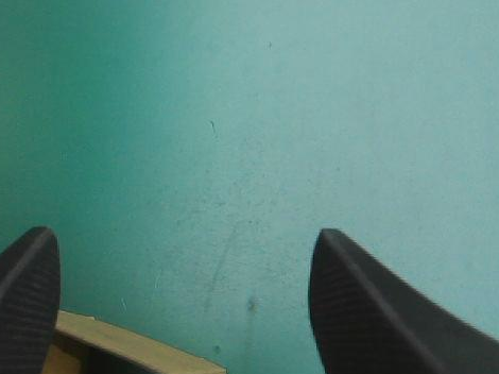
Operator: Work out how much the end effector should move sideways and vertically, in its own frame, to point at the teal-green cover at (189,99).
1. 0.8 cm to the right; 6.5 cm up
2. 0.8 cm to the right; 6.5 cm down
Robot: 2. 0.8 cm to the right; 6.5 cm down
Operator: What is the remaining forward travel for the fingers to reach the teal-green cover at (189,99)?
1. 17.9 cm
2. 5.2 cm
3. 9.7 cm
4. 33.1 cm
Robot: 4. 33.1 cm
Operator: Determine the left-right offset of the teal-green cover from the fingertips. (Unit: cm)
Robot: 0.8 cm to the right
